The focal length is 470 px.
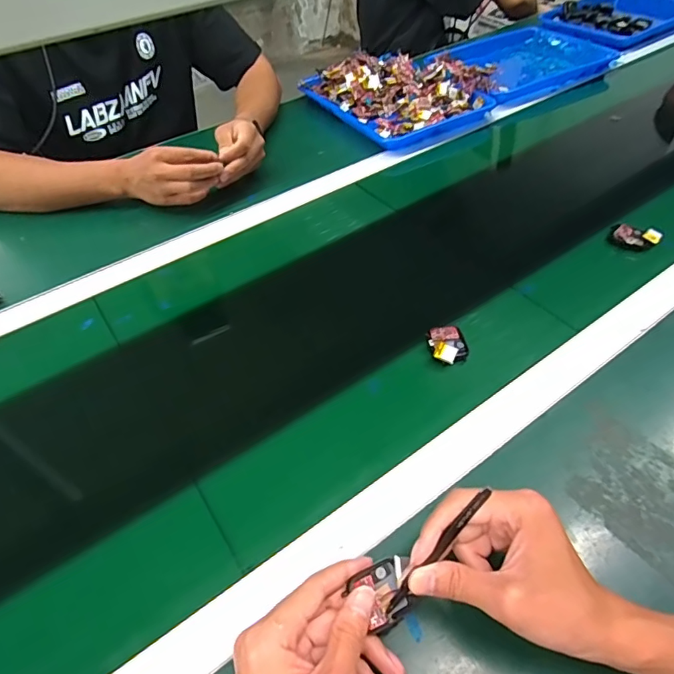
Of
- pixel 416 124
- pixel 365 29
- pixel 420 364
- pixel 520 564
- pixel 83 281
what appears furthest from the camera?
pixel 365 29

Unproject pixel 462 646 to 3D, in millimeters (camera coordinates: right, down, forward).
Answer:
(88, 218, 331)

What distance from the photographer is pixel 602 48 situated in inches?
39.50

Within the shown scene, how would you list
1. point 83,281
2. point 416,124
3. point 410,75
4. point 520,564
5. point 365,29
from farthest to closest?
point 365,29 → point 410,75 → point 416,124 → point 83,281 → point 520,564

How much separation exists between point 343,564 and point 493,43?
1.12 metres

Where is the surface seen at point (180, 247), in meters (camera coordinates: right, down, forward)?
(-0.211, -0.121, 0.636)

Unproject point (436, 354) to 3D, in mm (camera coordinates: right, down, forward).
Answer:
(103, 18, 488)

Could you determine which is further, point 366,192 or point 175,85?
point 175,85

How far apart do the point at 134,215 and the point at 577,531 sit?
0.69m

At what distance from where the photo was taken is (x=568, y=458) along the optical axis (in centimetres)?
41.8

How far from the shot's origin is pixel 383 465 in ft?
1.39

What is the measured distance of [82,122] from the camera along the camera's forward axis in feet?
2.67

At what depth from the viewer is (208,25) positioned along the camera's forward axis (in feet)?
2.77

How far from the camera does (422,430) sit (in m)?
0.44

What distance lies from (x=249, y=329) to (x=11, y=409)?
0.40m

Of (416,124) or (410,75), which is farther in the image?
(410,75)

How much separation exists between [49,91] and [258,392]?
61.4 centimetres

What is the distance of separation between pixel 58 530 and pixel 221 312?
44.9cm

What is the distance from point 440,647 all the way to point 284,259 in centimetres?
45.7

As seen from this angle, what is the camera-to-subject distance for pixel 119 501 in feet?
2.75

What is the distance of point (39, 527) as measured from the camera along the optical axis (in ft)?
2.38

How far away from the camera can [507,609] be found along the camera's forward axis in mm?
275

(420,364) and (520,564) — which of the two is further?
(420,364)
